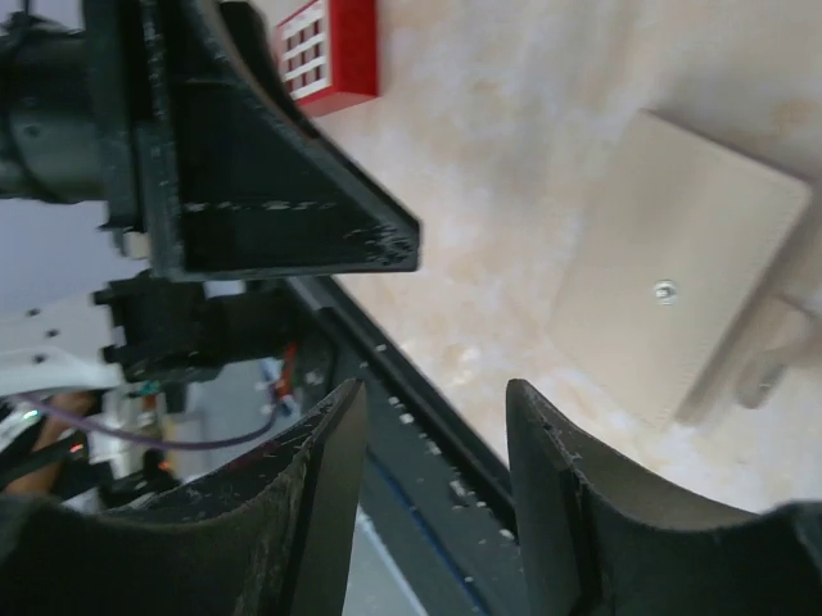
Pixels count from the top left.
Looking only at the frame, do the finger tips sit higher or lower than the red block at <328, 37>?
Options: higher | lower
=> lower
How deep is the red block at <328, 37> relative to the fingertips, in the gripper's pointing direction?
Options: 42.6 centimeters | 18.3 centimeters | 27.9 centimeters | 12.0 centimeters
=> 27.9 centimeters
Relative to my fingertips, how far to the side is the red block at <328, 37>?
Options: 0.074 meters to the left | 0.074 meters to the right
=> 0.074 meters to the left
